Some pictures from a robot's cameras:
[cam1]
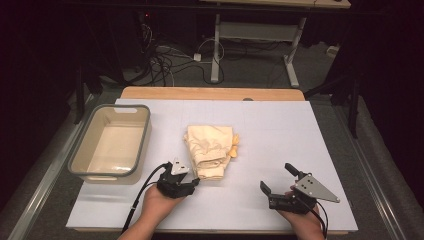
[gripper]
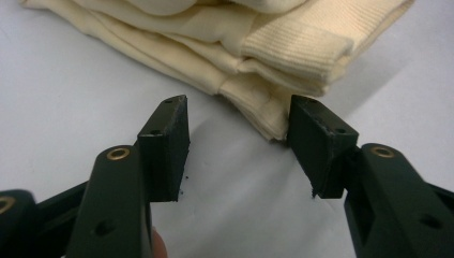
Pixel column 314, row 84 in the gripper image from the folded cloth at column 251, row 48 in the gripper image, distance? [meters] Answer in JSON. {"answer_m": 0.024}
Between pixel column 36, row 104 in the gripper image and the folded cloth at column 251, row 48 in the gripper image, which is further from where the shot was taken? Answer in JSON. {"answer": "pixel column 36, row 104 in the gripper image"}
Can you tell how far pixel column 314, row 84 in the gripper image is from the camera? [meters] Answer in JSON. {"answer_m": 0.078}
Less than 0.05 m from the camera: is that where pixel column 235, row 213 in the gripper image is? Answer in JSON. {"answer": false}
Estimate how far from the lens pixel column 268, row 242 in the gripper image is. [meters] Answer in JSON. {"answer_m": 0.090}
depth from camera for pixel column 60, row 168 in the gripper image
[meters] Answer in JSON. {"answer_m": 0.098}
